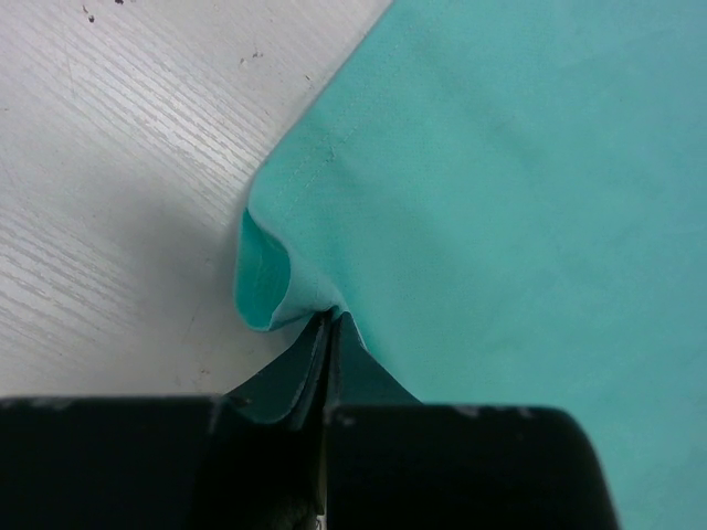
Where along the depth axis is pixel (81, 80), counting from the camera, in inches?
5.0
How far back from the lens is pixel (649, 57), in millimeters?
220
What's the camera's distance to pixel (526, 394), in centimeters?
22.8
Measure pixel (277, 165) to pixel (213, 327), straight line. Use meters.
0.062
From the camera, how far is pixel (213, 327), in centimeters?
15.6
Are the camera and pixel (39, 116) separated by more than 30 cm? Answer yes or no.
no
